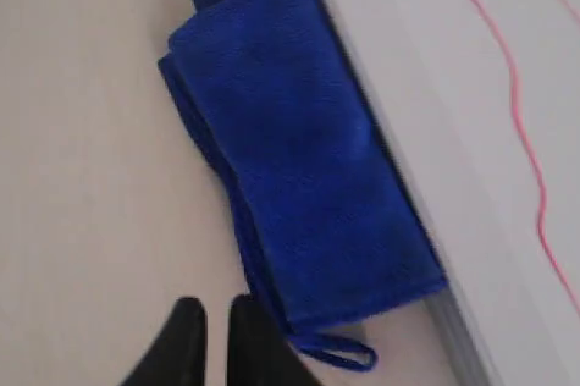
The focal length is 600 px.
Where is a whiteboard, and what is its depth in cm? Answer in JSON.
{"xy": [475, 17], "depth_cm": 28.7}
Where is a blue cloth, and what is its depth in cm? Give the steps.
Position in the image: (335, 247)
Opposite edges: (230, 203), (378, 137)
Size in pixels = sqrt((378 - 230)^2 + (203 - 137)^2) = 162 px
True size: about 6.8 cm
Distance from the camera = focal length * true size / size in pixels = 600 * 6.8 / 162 = 25.2 cm
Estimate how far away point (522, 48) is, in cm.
28.3
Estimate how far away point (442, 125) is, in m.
0.276
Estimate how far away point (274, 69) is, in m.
0.245
